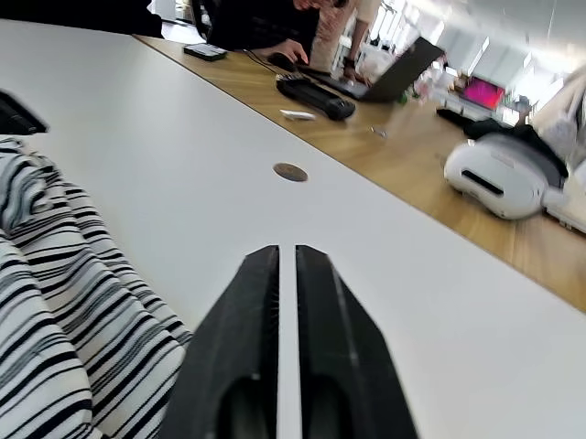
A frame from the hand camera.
- viewer distance to the wooden desk located at (x=393, y=136): 0.64 m
- camera range to point (x=65, y=396): 0.11 m
- camera range to the shirt located at (x=54, y=274): 0.16 m
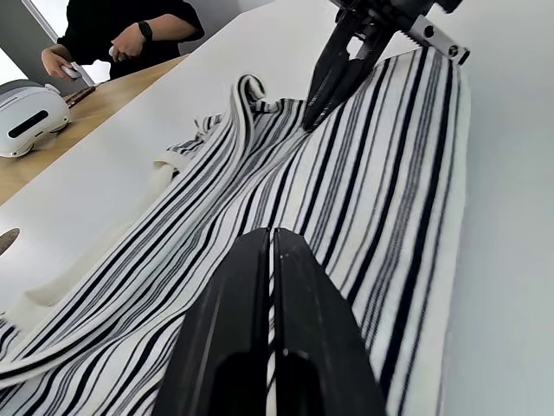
- viewer distance to the white headset located at (x=30, y=107): 0.46 m
- camera range to point (x=248, y=128): 0.23 m
- camera range to point (x=48, y=182): 0.36 m
